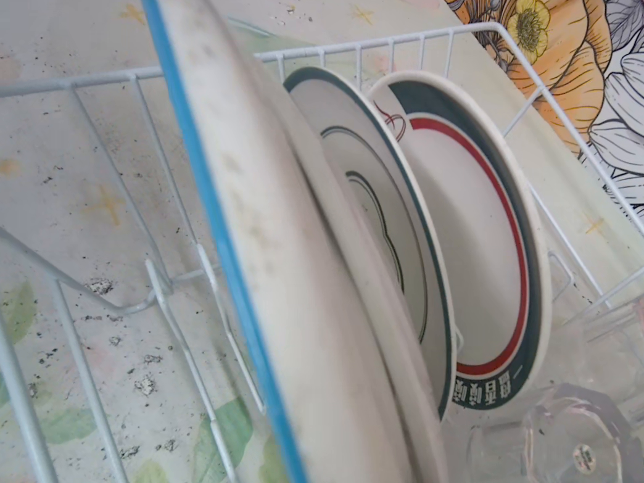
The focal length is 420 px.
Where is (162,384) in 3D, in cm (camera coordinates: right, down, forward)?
(-9.5, 8.4, 27.4)

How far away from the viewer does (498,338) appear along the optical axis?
0.166m

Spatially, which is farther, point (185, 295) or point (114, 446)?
point (185, 295)

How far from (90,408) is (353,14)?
1.394ft

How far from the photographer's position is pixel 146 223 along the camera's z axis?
12.92 inches

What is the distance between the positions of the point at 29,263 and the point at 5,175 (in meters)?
0.066

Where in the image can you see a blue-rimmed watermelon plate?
[281,296]

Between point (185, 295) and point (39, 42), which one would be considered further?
point (39, 42)

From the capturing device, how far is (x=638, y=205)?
0.409 metres

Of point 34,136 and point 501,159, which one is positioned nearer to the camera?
point 501,159

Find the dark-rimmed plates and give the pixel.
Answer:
[389,219]

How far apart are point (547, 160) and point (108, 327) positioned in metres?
0.422

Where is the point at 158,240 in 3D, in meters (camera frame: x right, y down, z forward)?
(-0.109, 0.003, 0.322)

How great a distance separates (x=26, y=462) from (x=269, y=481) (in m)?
0.126

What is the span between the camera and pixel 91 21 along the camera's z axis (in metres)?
0.417

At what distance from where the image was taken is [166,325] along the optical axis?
293mm

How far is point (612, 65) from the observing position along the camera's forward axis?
39.7 centimetres

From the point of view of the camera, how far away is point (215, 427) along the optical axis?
0.262 meters

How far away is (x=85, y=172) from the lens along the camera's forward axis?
1.123ft
